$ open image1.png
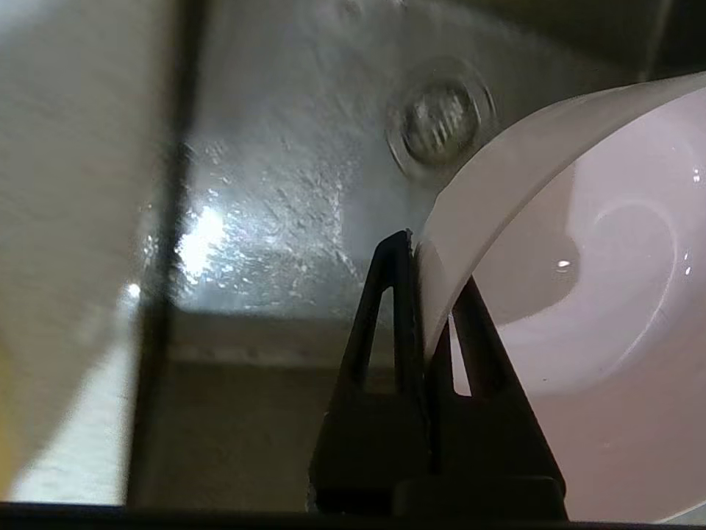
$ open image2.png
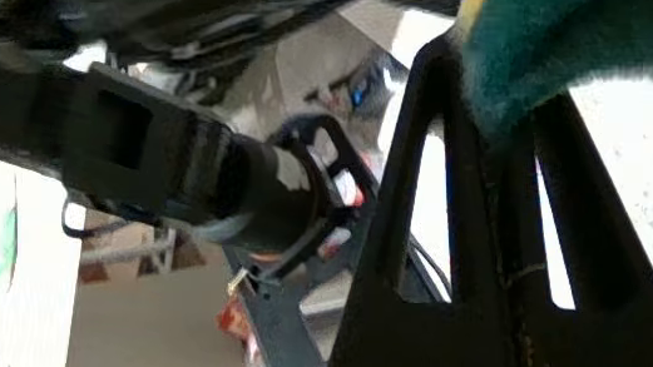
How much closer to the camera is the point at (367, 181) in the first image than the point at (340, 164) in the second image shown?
18.9 cm

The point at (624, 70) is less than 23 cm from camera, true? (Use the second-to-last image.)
No

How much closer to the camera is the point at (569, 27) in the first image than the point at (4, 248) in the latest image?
114.8 cm

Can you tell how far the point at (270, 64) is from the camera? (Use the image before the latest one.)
Roughly 41.8 cm

